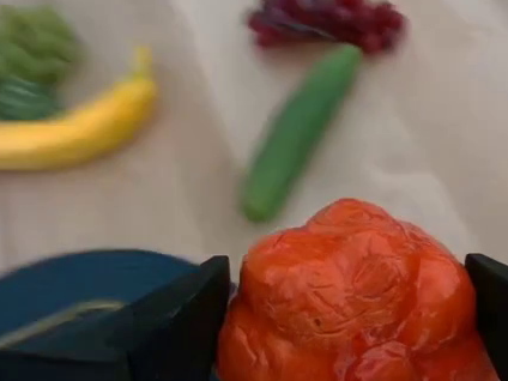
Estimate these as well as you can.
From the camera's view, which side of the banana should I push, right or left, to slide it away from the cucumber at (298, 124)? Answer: right
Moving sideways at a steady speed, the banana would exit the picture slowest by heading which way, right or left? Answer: right
